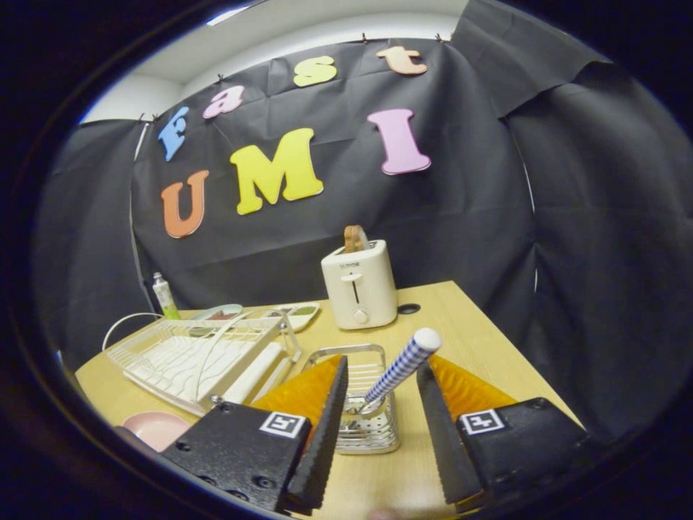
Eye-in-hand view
Range to point <203, 283>? About 83.3 centimetres
Range to point <297, 120>? About 70.2 centimetres
Range to point <414, 387>? About 23.5 centimetres
Range to point <530, 227>? About 60.3 centimetres
Range to point <548, 368>? About 51.9 centimetres
Range to point <246, 180>? About 75.4 centimetres
If you measured straight from point <203, 283> to point <297, 120> with a ruler, what would you get? About 80.9 centimetres
